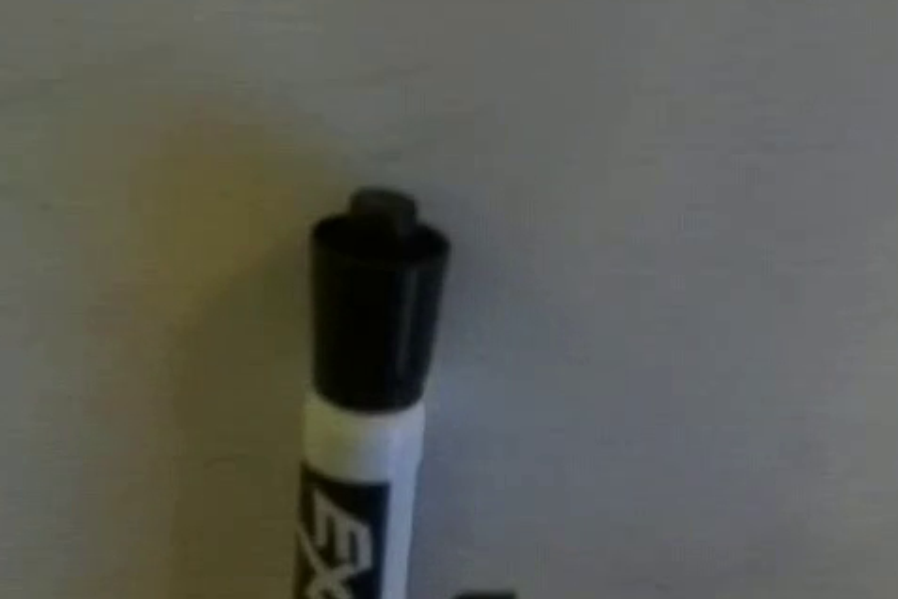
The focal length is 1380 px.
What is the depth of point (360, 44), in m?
0.182
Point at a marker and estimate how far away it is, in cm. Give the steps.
Pixel: (377, 255)
Edges: (303, 468), (416, 474)
Span in the image = sqrt((416 - 303)^2 + (474 - 468)^2) = 113 px
Actual span ≈ 1.6 cm
Depth = focal length * actual span / span in the image = 1380 * 1.6 / 113 = 19.5 cm
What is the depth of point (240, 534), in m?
0.221
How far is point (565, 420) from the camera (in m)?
0.214
